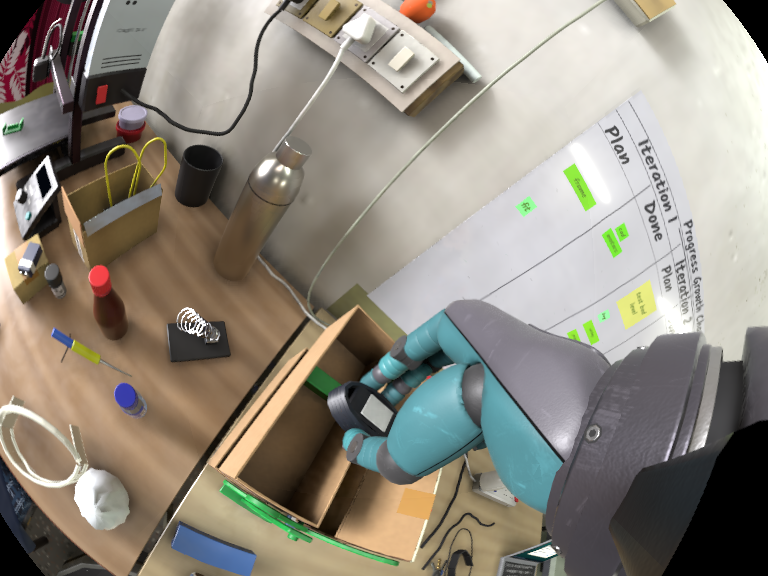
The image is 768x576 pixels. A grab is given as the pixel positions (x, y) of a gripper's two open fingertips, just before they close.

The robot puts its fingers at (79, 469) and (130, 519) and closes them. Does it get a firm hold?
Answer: Yes

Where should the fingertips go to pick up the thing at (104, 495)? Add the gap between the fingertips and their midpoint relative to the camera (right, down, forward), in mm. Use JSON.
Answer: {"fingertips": [[81, 472], [123, 528]], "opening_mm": 75, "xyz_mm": [-301, 228, 97]}

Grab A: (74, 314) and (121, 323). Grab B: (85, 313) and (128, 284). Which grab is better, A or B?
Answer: B

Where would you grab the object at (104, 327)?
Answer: [[87, 302], [120, 288]]

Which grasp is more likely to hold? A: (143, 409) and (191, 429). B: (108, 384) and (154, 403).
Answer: B

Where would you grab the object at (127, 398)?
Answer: [[118, 414], [141, 385]]

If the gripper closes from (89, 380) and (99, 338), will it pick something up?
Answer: No

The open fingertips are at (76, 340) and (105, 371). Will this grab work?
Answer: No

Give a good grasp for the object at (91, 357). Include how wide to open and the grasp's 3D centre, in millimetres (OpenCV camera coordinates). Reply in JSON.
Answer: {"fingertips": [[85, 334], [96, 378]], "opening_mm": 62, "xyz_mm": [-380, 88, 187]}

